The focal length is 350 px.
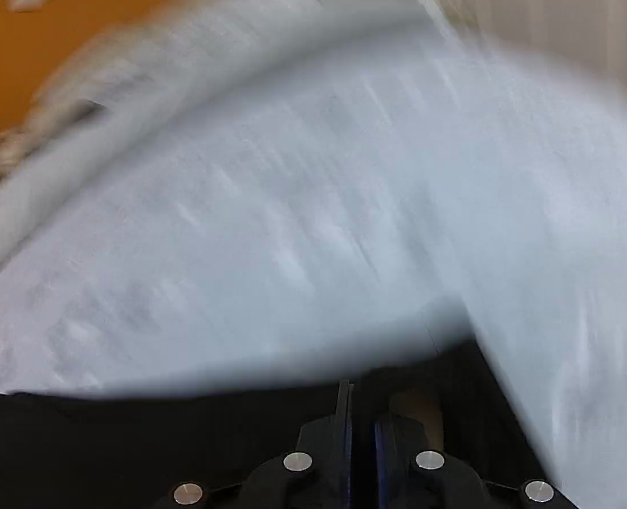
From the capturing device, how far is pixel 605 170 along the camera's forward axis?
26.2 centimetres

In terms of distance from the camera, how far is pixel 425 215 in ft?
0.963

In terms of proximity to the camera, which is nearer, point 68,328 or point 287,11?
point 68,328

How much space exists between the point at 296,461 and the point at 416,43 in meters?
0.876

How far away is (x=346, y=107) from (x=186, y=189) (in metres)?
0.285

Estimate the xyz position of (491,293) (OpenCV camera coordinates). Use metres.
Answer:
(0.120, 0.024, 0.217)

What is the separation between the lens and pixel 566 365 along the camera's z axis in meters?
0.161

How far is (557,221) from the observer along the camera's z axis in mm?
239

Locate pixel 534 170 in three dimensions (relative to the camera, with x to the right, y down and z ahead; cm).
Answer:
(21.2, -9.1, 29.2)

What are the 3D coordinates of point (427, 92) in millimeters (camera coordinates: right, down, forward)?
(172, -266, 505)

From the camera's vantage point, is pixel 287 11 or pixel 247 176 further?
pixel 287 11

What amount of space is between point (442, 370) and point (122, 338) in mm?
315

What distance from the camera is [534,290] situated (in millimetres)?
205

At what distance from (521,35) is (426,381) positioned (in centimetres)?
163.7

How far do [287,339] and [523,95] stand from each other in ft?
1.559

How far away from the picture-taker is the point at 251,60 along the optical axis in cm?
74.0

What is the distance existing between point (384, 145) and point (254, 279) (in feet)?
0.748

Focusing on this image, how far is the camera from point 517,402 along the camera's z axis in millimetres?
160

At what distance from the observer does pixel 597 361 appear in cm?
15.4

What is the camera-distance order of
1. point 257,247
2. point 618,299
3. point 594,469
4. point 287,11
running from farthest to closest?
point 287,11, point 257,247, point 618,299, point 594,469

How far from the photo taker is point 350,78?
0.675 m

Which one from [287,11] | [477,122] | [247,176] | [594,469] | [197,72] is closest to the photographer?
[594,469]

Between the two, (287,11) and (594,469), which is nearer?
(594,469)
